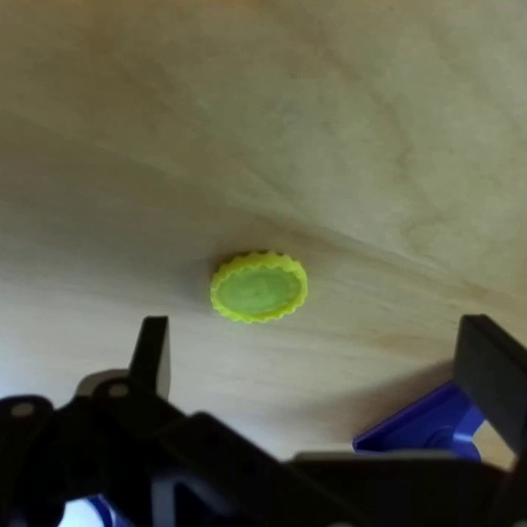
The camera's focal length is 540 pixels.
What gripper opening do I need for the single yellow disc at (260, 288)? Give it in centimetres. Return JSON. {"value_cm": 3.2}
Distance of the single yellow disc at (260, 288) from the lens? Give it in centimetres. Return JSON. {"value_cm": 17.3}
